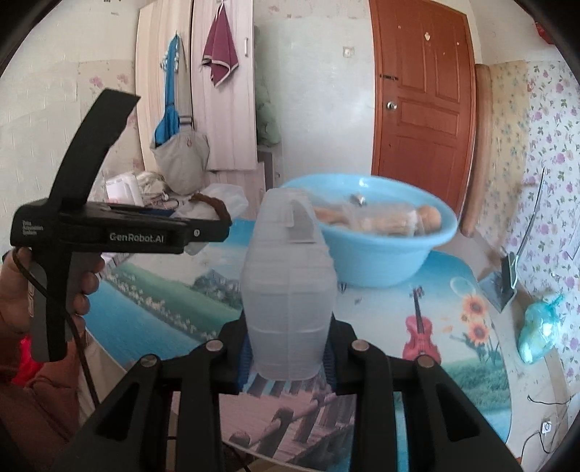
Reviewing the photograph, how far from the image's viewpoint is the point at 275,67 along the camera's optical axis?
3.977ft

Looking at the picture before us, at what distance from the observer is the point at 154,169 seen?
103.7cm

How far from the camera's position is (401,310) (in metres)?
0.23

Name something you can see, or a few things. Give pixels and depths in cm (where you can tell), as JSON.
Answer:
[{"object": "knotted pale blue bag", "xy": [540, 327]}, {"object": "frosted translucent bottle", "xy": [288, 287], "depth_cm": 6.9}, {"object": "tabletop", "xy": [453, 327], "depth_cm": 19.1}, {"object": "band", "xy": [214, 205]}, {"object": "basin", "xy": [381, 254], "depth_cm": 20.2}]

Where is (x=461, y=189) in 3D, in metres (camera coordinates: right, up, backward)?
(1.436, 0.458, -1.374)

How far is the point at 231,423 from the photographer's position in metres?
0.13

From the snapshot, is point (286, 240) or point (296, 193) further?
point (296, 193)

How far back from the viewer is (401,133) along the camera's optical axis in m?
1.31

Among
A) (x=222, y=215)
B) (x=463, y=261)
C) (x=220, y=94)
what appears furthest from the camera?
(x=220, y=94)

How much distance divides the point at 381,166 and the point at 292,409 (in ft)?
5.47

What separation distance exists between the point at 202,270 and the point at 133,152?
44.30 inches

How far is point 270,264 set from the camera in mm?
75

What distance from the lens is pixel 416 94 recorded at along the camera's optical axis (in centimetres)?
111.5

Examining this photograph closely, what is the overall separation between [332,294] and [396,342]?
0.17m

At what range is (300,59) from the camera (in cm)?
115.4

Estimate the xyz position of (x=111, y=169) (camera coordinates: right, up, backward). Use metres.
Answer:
(-0.894, 0.382, -0.820)

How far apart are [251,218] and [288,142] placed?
705 millimetres

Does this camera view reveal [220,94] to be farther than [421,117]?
No
